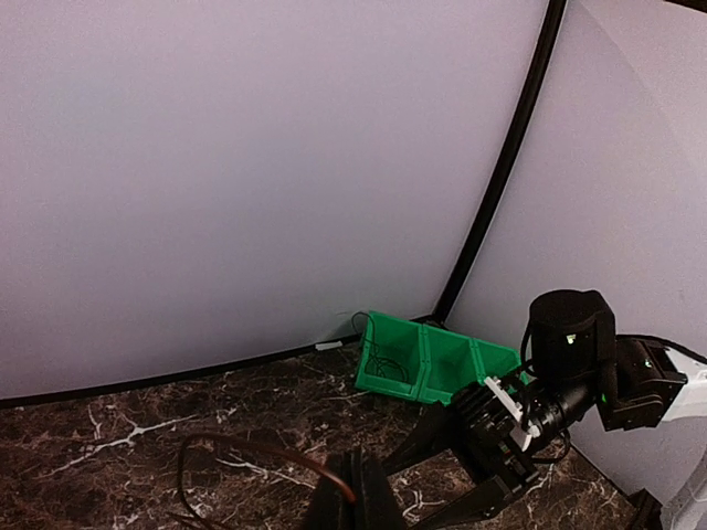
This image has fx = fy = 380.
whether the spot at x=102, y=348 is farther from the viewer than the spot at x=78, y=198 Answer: Yes.
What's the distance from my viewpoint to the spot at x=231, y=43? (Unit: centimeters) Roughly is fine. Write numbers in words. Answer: Forty centimetres.
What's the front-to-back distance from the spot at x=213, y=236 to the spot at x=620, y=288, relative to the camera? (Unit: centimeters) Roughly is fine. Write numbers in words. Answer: Ten centimetres.
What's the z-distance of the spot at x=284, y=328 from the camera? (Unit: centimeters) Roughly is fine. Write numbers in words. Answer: Seventy-three centimetres.
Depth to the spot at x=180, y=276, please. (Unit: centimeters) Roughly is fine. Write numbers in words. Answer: Fifty-four centimetres.
